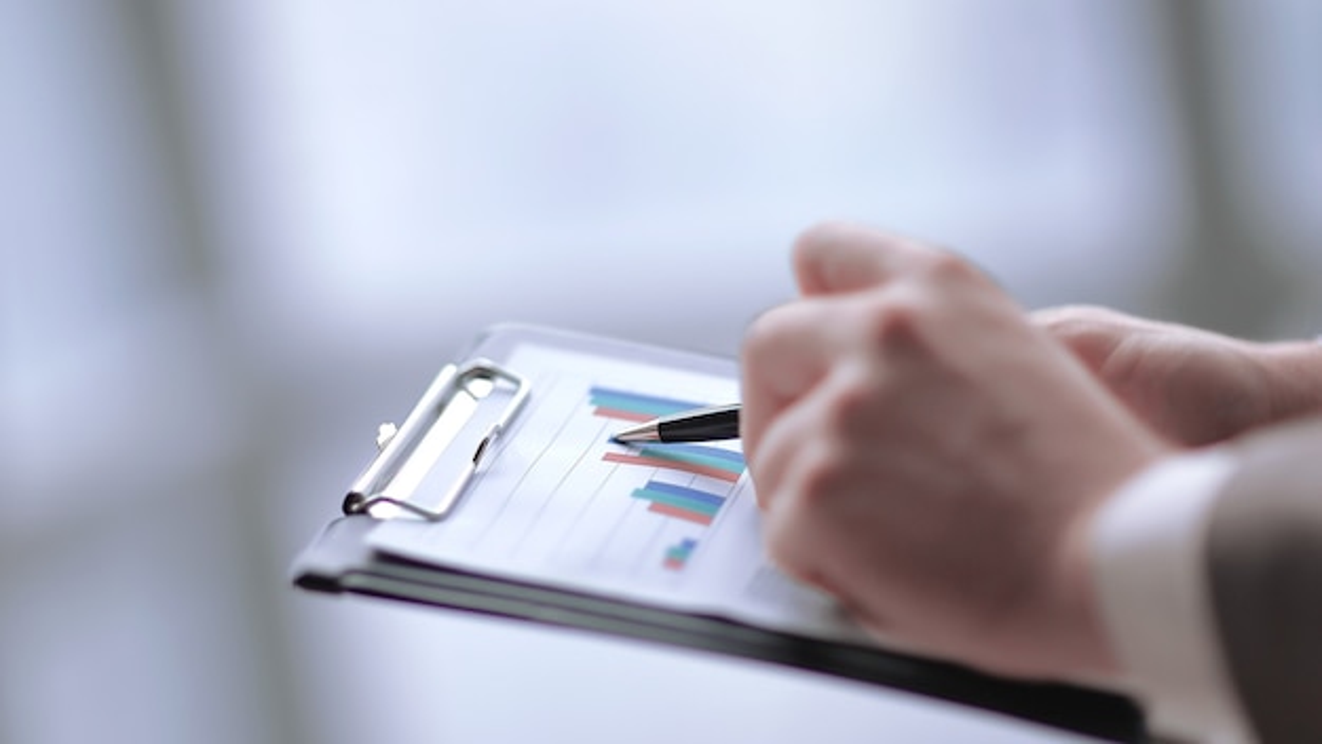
What is the distance between the camera and the metal clip on clipboard?
a. 1030 mm b. 734 mm

a

What distance is there between the metal clip on clipboard near (x=421, y=425) and the pen near (x=687, y=425)?
a. 387 mm b. 722 mm c. 111 mm d. 207 mm

c

Looking at this photo, what's the depth of the pen?
a. 697 mm b. 1488 mm c. 1018 mm

c

